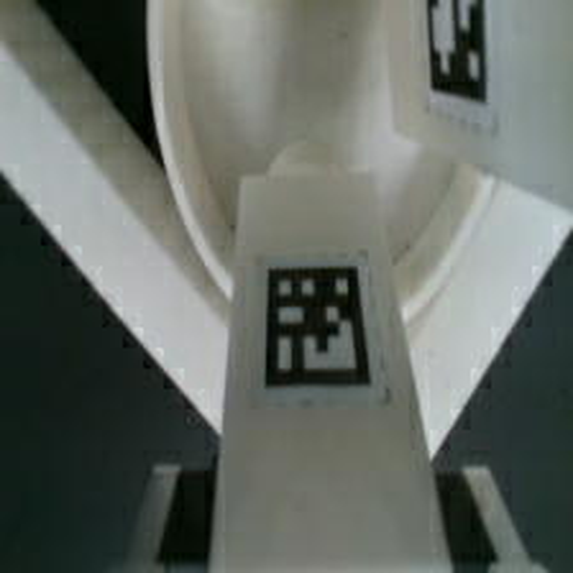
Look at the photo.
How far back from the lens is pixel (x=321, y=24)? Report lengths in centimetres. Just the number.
13.0
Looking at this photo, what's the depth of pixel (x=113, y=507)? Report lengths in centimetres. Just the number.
18.4
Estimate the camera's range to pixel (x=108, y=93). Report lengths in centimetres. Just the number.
14.8
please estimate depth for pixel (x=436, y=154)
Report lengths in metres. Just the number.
0.133
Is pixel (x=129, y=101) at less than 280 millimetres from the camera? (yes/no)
Yes.
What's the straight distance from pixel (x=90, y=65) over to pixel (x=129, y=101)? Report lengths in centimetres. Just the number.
1.5
